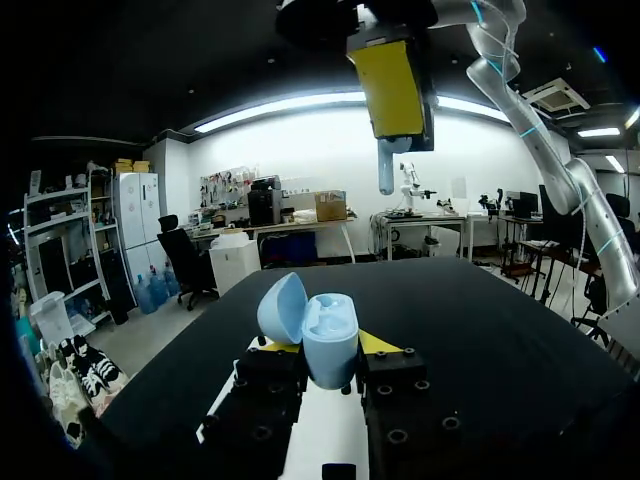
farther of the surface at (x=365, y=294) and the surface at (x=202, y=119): the surface at (x=202, y=119)
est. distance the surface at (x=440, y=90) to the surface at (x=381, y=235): 2.39 m
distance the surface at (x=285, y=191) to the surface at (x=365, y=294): 2.85 m
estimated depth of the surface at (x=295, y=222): 2.57 m
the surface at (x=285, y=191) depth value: 2.99 m
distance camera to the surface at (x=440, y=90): 2.10 m
